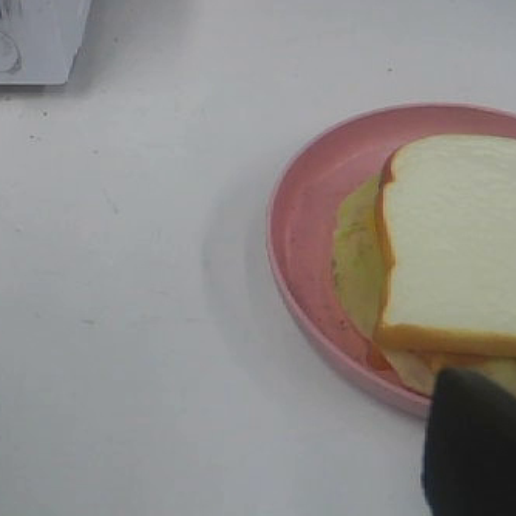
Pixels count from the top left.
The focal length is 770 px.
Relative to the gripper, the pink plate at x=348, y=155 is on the right.
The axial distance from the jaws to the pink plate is 35.6cm.
